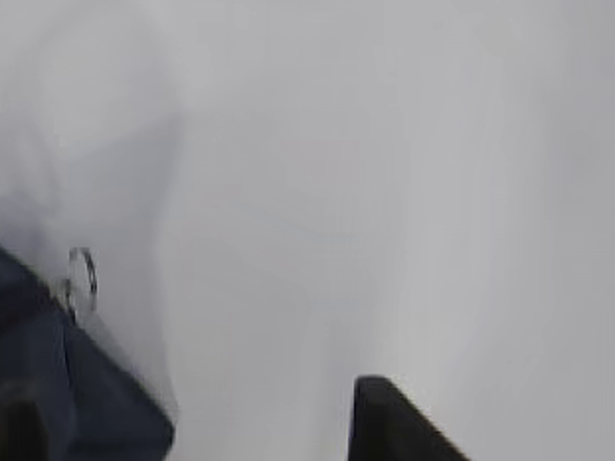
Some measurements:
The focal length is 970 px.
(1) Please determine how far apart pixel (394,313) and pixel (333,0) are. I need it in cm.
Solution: The distance is about 13.2 centimetres.
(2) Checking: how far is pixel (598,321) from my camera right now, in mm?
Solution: Roughly 374 millimetres.
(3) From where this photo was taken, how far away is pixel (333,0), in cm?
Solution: 40.7 centimetres.
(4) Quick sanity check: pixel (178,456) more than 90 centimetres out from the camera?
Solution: nope
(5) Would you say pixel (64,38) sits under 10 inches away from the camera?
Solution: nope
